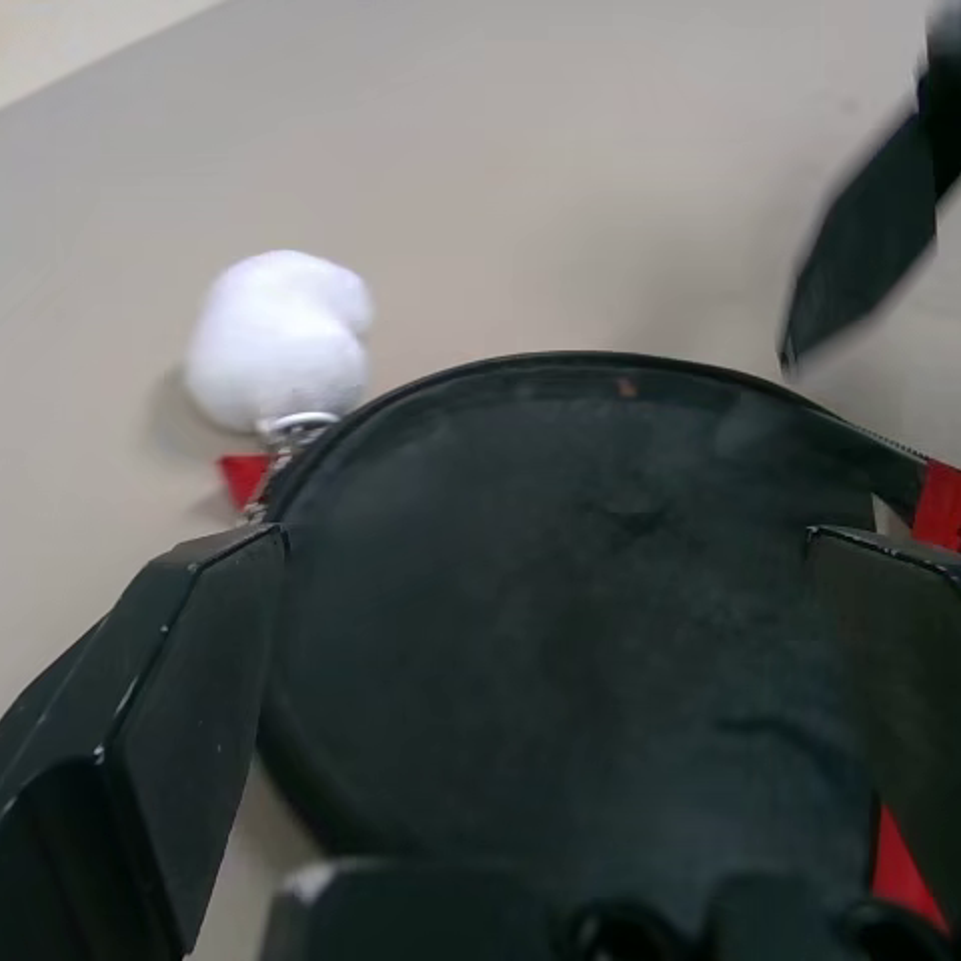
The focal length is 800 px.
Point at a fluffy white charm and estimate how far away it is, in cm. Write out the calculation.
Position in the image: (277, 351)
Edge pixels: (194, 334), (363, 350)
Apparent size = sqrt((363 - 194)**2 + (350 - 334)**2) = 170 px
Real size ~ 5.3 cm
Depth = focal length * real size / apparent size = 800 * 5.3 / 170 = 24.9 cm
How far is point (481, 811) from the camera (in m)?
0.15
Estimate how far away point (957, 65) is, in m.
0.16
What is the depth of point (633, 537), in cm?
19.5
